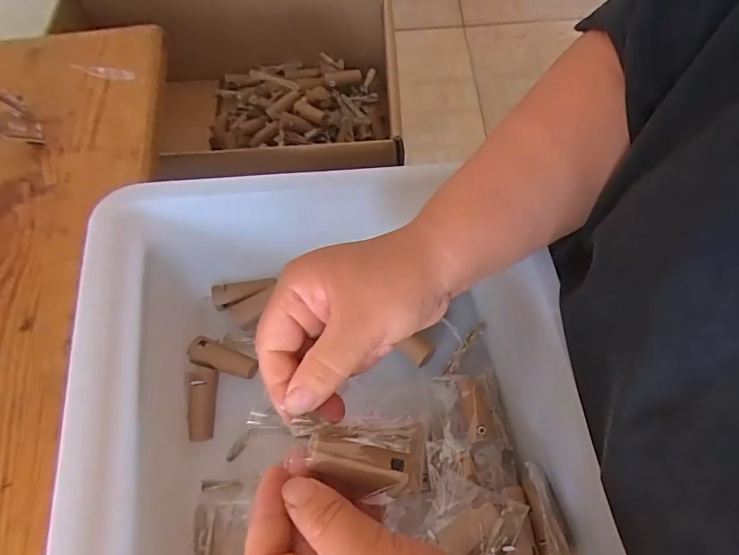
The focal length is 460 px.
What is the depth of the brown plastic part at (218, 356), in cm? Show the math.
Edges: (188, 346), (257, 372)
Actual size ≈ 5.6 cm
Size in pixels = √((257 - 188)² + (372 - 346)²) = 74 px
Distance from the camera = focal length × actual size / size in pixels = 460 × 5.6 / 74 = 34.8 cm
